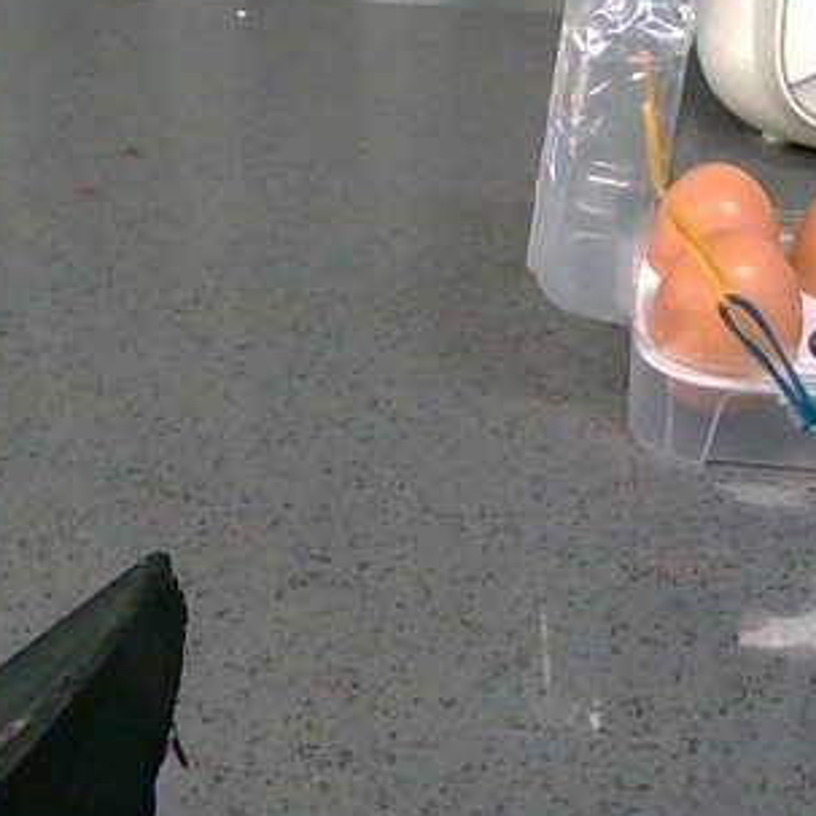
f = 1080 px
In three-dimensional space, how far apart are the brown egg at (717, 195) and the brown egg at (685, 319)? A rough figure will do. 2 inches.
